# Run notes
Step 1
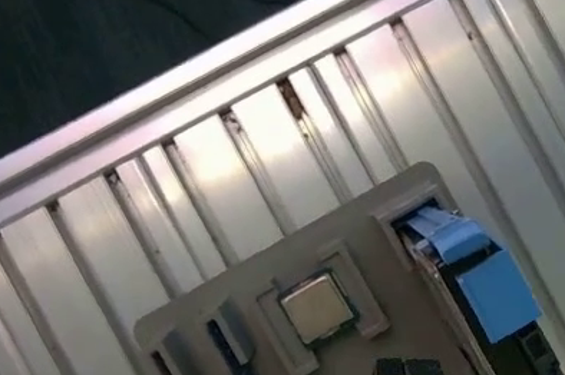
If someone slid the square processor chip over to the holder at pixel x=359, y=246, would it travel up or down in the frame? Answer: up
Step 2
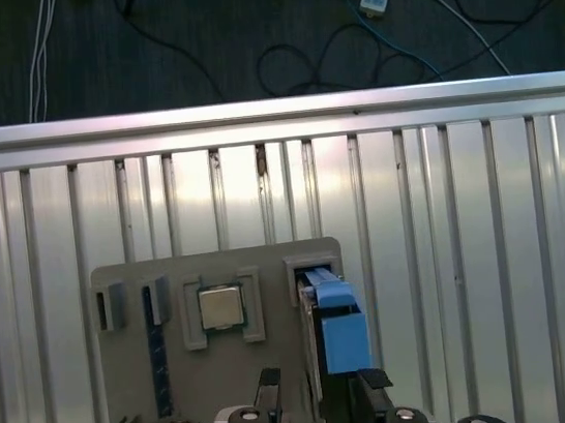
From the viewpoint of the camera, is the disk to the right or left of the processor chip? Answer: right
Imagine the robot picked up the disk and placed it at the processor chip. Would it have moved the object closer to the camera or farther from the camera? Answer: farther
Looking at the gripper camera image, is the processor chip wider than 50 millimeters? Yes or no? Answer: no
